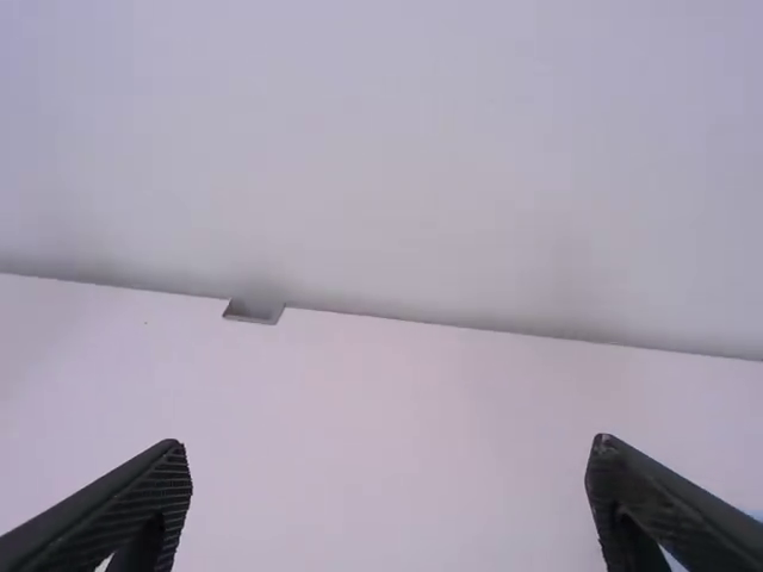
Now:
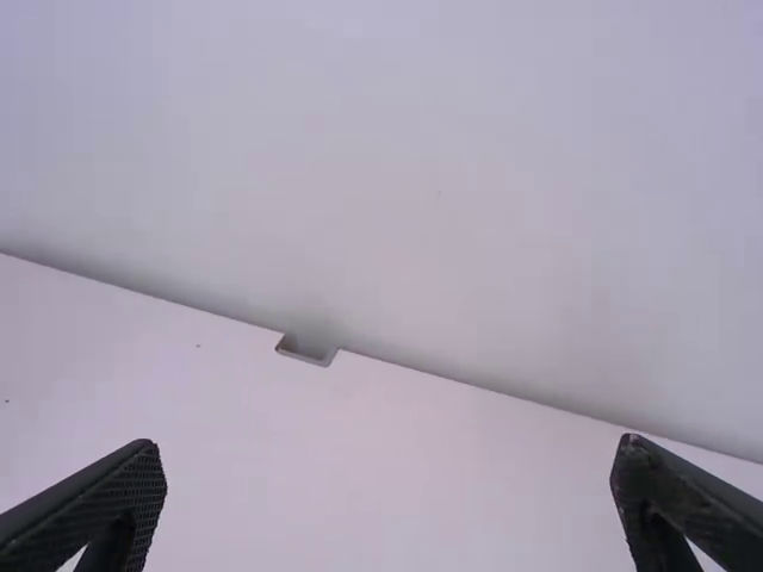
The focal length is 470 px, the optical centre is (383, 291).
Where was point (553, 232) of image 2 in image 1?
[462, 158]
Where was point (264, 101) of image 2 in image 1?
[164, 67]
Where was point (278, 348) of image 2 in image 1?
[225, 314]
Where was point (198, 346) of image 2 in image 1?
[146, 323]
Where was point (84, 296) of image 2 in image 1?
[22, 294]
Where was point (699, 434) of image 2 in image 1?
[625, 331]
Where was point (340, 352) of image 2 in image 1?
[287, 309]
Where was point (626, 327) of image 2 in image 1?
[544, 240]
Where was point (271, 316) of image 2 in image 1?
[215, 284]
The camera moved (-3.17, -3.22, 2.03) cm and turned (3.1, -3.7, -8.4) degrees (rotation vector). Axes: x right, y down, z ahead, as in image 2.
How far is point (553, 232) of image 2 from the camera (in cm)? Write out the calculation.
Match in image 1: (462, 158)
Lens distortion: small
Without the rotation = (462, 158) rotated by (-3.1, 3.7, 8.4) degrees = (509, 198)
Shift in x = 509 − 553 = -44 px
Pixels from centre = 509 − 383 = 126 px
Depth = (focal length × move right − pixels from centre × move ahead) ÷ shift = (470 × (-3.17) − 126 × 2.03) ÷ (-44) = (-1489.9 − 255.78) ÷ (-44) = -1745.68 ÷ (-44) = 39.7 cm
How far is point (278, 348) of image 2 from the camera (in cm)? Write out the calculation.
Match in image 1: (225, 314)
Lens distortion: small
Without the rotation = (225, 314) rotated by (-3.1, 3.7, 8.4) degrees = (254, 318)
Shift in y = 318 − 348 = -30 px
Pixels from centre = 318 − 291 = 27 px
Depth = (focal length × move down − pixels from centre × move ahead) ÷ shift = (470 × (-3.22) − 27 × 2.03) ÷ (-30) = (-1513.4 − 54.81) ÷ (-30) = -1568.21 ÷ (-30) = 52.3 cm
